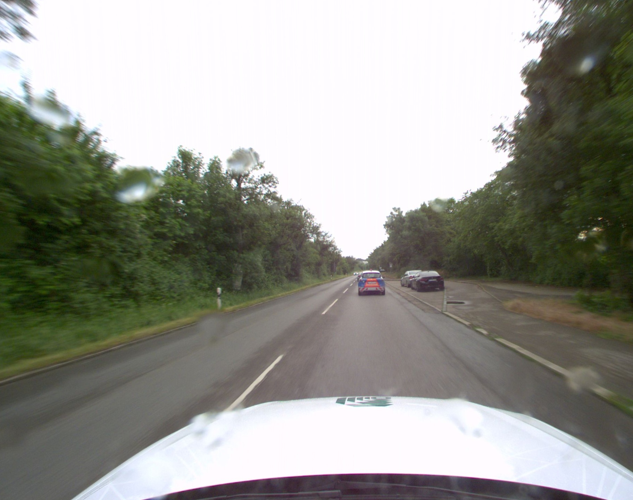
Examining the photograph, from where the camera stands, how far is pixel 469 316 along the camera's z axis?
9.90 m

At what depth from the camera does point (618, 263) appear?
971 cm

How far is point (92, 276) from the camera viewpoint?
13.3m

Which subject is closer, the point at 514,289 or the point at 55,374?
the point at 55,374

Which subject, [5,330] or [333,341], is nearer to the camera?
[333,341]

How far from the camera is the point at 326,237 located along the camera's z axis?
6701 centimetres

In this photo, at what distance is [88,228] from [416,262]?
152 ft

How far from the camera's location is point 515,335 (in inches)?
271

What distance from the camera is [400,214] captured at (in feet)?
182

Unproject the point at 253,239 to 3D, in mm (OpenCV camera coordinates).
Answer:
(-4277, -700, 24713)

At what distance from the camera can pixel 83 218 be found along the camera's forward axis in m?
13.8

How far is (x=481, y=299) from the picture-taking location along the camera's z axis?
14.3 meters

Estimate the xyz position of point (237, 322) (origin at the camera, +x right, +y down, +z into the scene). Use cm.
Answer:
(-264, 249, 1193)

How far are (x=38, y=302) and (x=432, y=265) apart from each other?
47.9m

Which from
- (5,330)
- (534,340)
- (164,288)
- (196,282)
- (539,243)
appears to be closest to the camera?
(534,340)

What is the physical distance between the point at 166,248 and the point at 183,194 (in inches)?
129

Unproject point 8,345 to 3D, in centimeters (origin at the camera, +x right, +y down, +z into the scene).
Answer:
(-646, 203, 796)

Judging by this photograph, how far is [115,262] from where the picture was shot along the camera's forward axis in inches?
571

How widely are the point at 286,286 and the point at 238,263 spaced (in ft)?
34.4

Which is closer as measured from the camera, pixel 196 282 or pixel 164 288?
pixel 164 288

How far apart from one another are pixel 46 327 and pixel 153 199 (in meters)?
10.7

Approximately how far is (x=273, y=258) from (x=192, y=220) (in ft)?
46.4

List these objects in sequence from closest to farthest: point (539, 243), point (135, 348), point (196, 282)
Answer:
point (135, 348), point (539, 243), point (196, 282)
